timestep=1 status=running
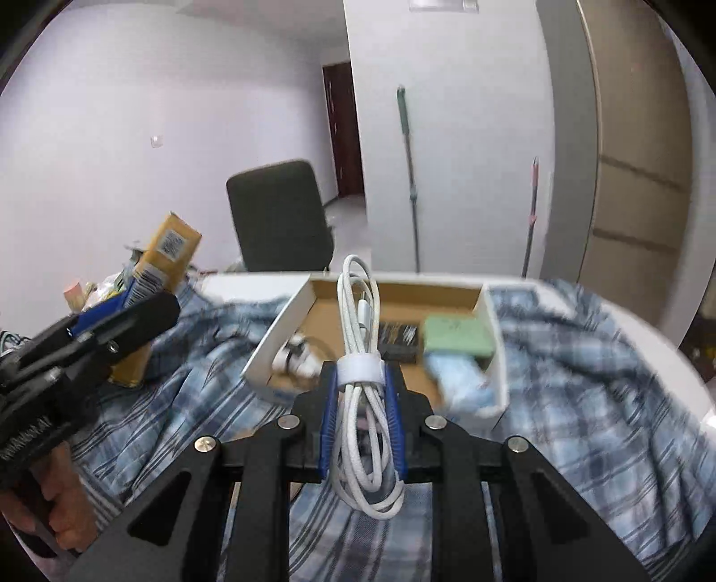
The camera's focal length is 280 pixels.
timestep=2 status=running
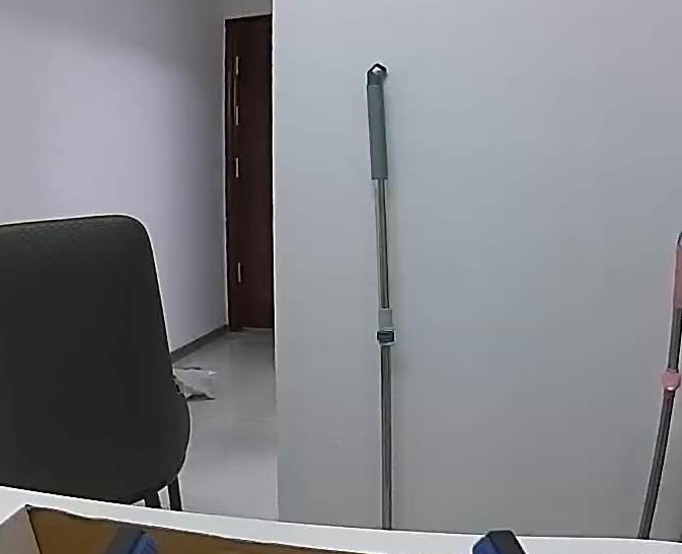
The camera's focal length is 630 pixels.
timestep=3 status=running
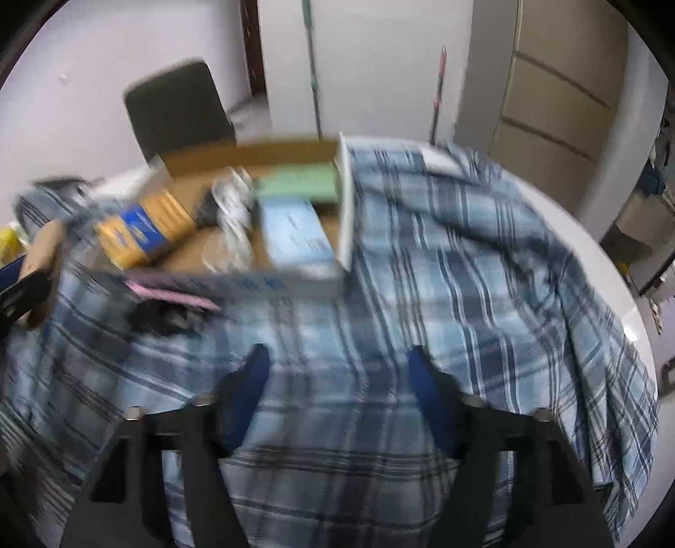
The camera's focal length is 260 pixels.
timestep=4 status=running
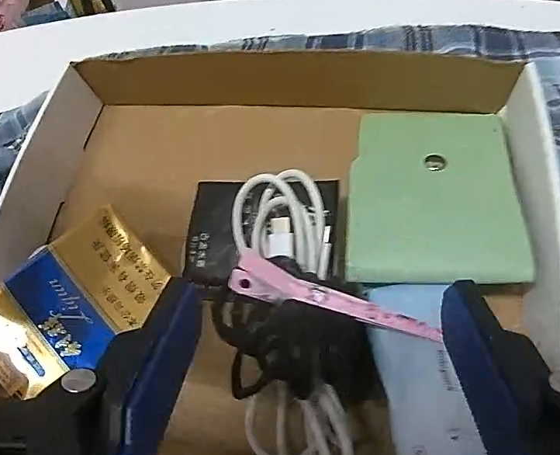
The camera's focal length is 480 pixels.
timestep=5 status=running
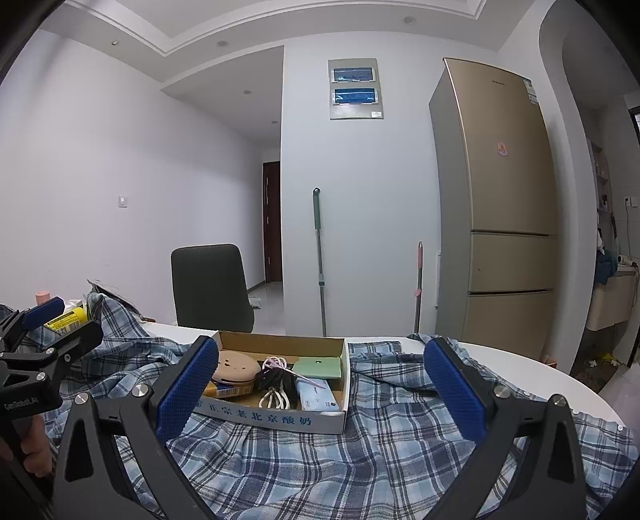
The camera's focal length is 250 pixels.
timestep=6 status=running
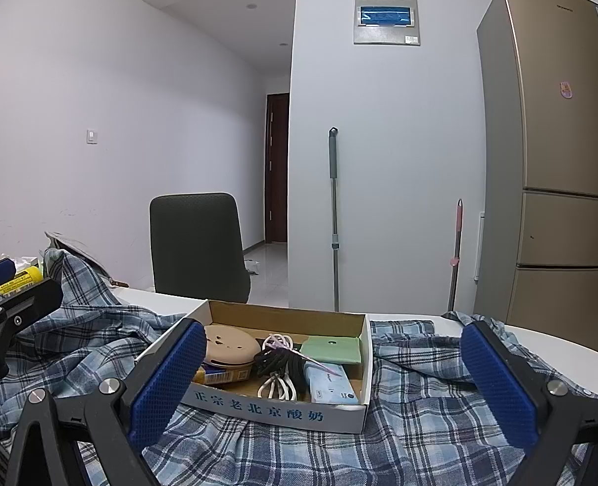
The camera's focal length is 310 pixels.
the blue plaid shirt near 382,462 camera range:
19.7 cm
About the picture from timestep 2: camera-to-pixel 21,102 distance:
220.1 cm
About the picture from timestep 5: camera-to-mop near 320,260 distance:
145.0 cm
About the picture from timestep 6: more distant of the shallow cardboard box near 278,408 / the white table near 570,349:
the white table
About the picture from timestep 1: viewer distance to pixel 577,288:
34.8 cm
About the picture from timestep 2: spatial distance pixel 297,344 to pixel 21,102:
168.9 cm
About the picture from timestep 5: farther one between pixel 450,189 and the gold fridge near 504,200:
pixel 450,189
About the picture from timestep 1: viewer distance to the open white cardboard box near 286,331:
32.4 cm
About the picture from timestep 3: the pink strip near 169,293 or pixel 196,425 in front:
pixel 196,425
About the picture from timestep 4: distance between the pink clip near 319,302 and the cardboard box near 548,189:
9.4 cm
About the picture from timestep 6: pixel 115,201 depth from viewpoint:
183.2 cm
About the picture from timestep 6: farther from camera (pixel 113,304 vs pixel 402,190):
pixel 402,190
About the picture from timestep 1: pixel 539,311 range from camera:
31.1 cm
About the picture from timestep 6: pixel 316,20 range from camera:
127.1 cm
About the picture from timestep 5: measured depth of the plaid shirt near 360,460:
19.0 cm
